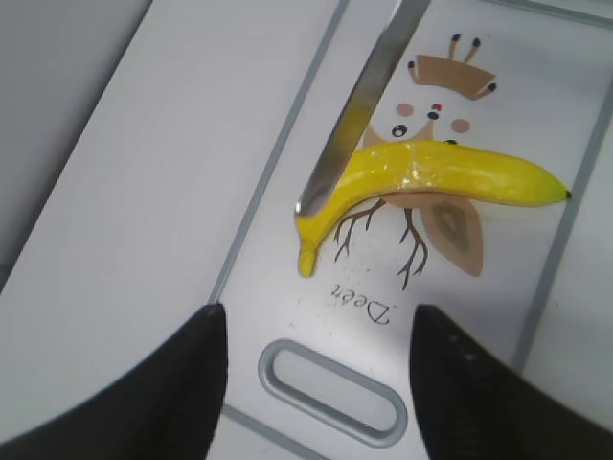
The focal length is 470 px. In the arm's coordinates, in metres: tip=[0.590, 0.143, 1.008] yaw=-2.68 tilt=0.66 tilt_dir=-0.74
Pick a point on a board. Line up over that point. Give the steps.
Board: at (290, 146)
Spot straight below the gripper: (398, 339)
Gap right in the image ≈ -0.080 m
Gap up in the image ≈ 0.151 m
Image right, in the arm's axes = (cos(yaw), sin(yaw)) = (cos(-2.68), sin(-2.68)) = (-0.895, -0.445)
Image up, in the arm's axes = (-sin(yaw), cos(yaw)) = (0.445, -0.895)
Move = gap right · image right + gap up · image up = -0.080 · (-0.895, -0.445) + 0.151 · (0.445, -0.895) = (0.139, -0.100) m
Target = tip + move = (0.590, 0.143) + (0.139, -0.100) = (0.729, 0.043) m
Length of the move = √(0.139² + (-0.100)²) = 0.171 m
Lined up already (within 0.02 m)? 0.171 ≥ 0.02, so no
